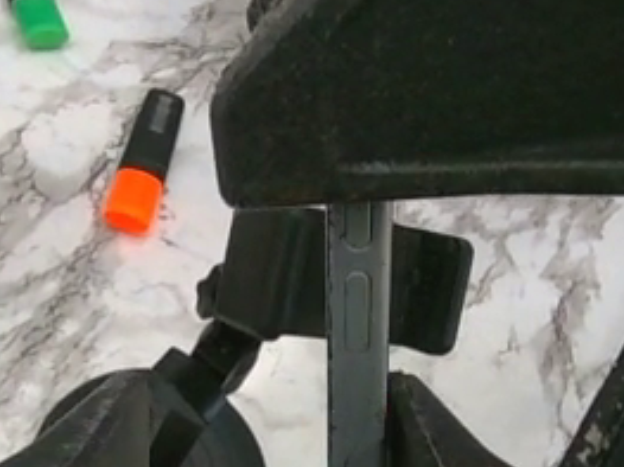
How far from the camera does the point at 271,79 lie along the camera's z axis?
91 millimetres

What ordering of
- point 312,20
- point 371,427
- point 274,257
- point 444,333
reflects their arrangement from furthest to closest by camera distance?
point 444,333, point 274,257, point 371,427, point 312,20

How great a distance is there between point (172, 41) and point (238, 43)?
0.154 feet

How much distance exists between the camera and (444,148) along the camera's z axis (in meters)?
0.093

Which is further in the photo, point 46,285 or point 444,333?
point 46,285

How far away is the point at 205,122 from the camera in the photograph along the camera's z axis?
58.1cm

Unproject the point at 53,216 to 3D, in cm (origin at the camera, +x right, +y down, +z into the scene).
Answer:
(-13.9, -0.9, 50.1)

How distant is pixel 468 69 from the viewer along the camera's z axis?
0.295 feet

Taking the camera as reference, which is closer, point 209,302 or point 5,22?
point 209,302

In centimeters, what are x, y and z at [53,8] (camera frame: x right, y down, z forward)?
(-15.7, -13.6, 56.9)

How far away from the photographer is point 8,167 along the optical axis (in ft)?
1.671

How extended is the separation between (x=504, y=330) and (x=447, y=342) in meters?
0.304

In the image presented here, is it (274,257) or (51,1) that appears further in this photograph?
(51,1)

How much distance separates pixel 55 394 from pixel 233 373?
169mm

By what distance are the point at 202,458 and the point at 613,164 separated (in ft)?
1.191

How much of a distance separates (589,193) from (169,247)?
1.436 ft

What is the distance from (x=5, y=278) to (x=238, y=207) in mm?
400

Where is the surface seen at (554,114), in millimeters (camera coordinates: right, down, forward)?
(23, -11, 91)

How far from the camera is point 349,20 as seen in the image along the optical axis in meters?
0.089

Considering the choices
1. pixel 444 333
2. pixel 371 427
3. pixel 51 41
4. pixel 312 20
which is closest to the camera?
pixel 312 20

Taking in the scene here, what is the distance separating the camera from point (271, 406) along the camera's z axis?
481mm

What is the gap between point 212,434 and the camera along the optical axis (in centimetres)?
43.8

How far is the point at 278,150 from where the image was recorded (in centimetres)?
9.4
